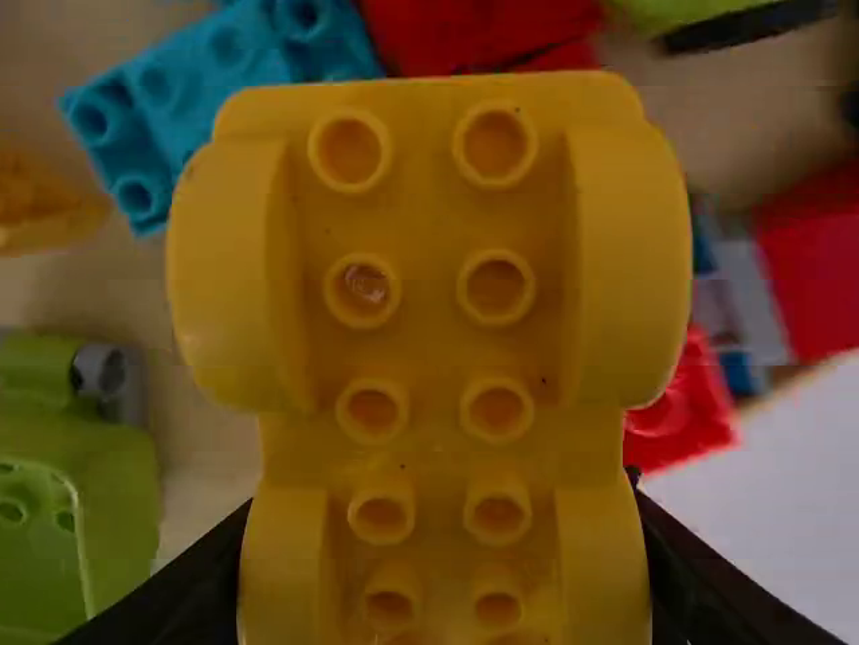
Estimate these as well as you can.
The yellow block at (430, 337) relative to the end effector axis, up/down, as seen from the wrist camera?
up 4.1cm
Give me the side offset to the yellow block at (430, 337), measured from the fingertips.
left 0.2cm
